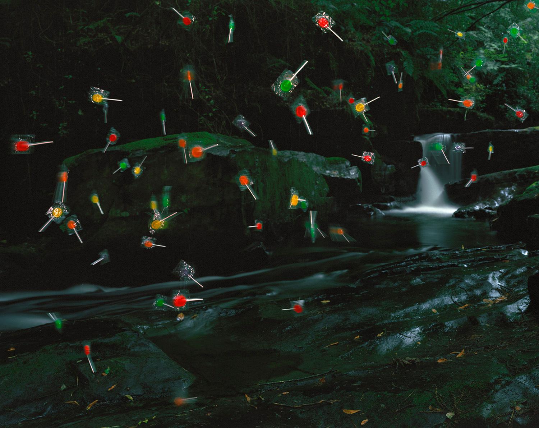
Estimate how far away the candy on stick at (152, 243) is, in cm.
629.3
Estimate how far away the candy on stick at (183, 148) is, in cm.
656.6
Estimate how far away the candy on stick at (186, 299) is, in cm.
515.2
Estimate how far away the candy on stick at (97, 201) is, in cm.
631.2
